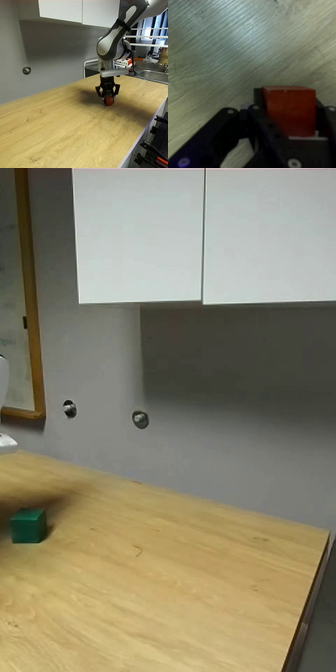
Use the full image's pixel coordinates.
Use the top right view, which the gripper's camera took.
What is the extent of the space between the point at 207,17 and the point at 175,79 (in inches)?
2.94

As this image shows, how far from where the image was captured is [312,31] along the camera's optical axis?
0.568ft

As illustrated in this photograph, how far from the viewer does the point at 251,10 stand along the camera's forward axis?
0.571ft

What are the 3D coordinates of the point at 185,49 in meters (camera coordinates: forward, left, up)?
(0.179, 0.071, 0.037)

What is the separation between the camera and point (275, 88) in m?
0.149

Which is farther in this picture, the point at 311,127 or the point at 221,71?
the point at 221,71

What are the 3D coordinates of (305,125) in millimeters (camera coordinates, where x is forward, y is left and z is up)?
(134, -42, -32)

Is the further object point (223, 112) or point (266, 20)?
point (266, 20)

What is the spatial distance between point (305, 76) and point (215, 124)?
0.110 meters

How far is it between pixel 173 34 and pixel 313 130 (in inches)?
6.46

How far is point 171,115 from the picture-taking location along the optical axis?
18.6 cm

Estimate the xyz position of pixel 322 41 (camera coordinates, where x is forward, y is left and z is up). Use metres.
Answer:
(0.173, -0.071, 0.043)

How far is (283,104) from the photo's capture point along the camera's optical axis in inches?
5.24

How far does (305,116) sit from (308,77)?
55mm

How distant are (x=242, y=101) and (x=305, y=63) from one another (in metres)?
0.076

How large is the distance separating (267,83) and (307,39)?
0.059 m

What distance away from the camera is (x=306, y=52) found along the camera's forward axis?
0.175m

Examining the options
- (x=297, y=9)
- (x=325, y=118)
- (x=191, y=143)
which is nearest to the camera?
(x=191, y=143)

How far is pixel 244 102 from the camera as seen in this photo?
7.13 inches

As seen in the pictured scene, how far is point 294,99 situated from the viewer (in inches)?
5.26

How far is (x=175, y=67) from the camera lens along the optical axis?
18.1 centimetres

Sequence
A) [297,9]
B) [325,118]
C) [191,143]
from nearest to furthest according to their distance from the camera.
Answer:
1. [191,143]
2. [325,118]
3. [297,9]
